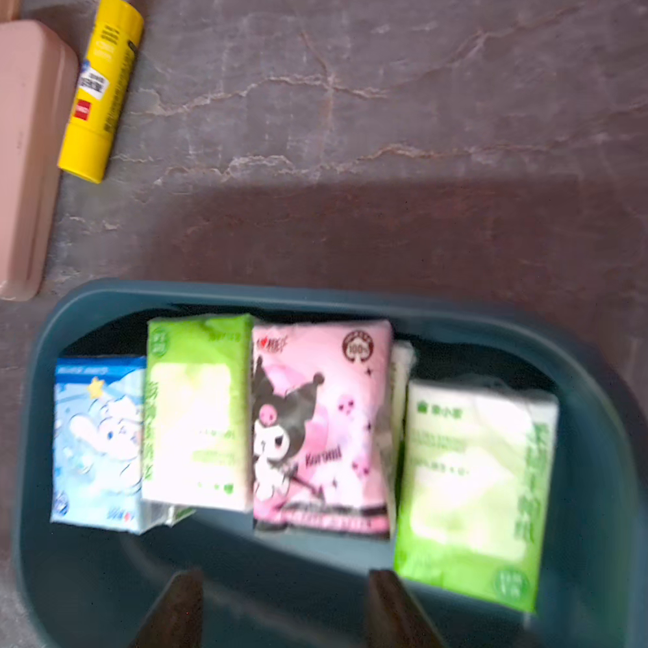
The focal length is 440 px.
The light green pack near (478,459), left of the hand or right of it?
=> right
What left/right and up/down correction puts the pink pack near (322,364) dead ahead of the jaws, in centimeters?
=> right: 1.5 centimeters; up: 1.3 centimeters
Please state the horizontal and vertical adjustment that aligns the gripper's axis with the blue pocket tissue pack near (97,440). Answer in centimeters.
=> left: 8.2 centimeters; down: 3.4 centimeters
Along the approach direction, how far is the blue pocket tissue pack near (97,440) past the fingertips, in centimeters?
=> 9.6 centimeters
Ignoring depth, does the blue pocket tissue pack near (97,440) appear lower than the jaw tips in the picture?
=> no
